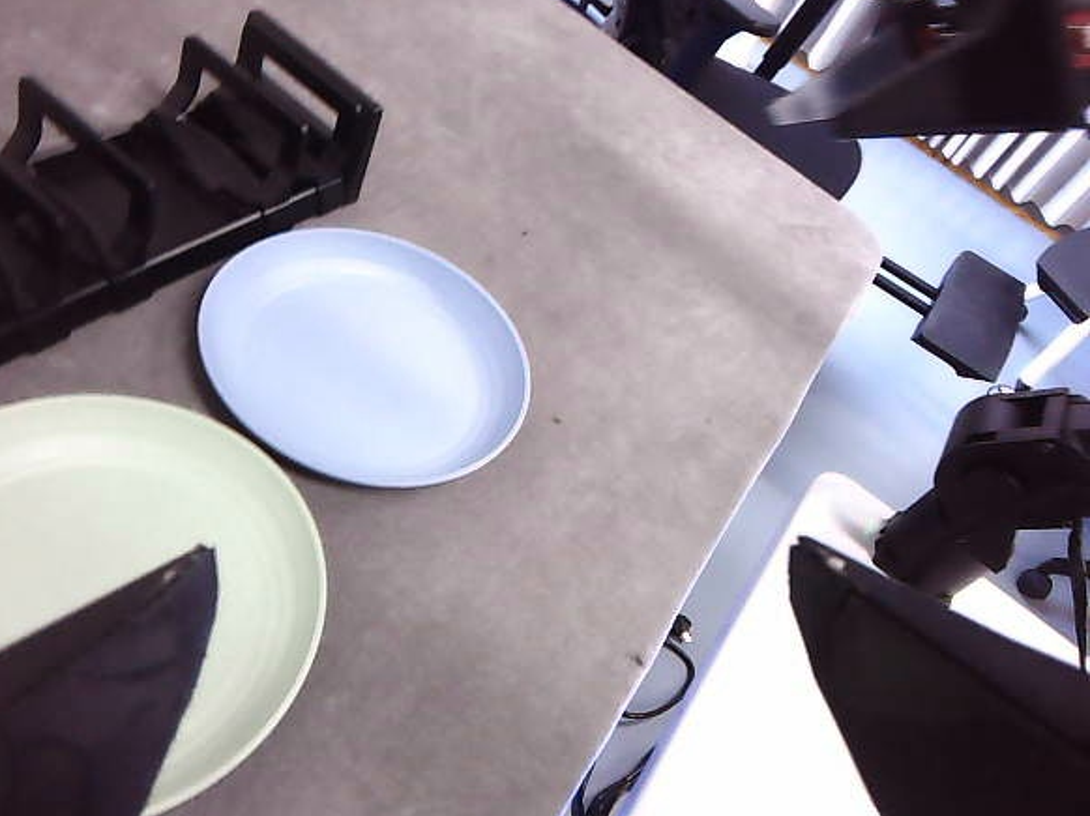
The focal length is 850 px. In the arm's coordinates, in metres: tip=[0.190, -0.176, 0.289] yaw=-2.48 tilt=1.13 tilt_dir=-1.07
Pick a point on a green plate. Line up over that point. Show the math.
Green plate: at (62, 547)
Spot straight below the gripper: below the picture
Offset right in the picture ~ -0.124 m
Offset up in the picture ~ 0.146 m
Picture right, in the arm's axes = (cos(yaw), sin(yaw)) = (cos(-2.48), sin(-2.48)) = (-0.789, -0.614)
Picture up, in the arm's axes = (-sin(yaw), cos(yaw)) = (0.614, -0.789)
Move = offset right * picture right + offset up * picture up = -0.124 * (-0.789, -0.614) + 0.146 * (0.614, -0.789) = (0.187, -0.039) m
Goal = tip + move = (0.190, -0.176) + (0.187, -0.039) = (0.377, -0.215) m
Length of the move = sqrt(0.187**2 + (-0.039)**2) = 0.191 m
Lined up before moving (within 0.02 m)? 0.191 >= 0.02, so no
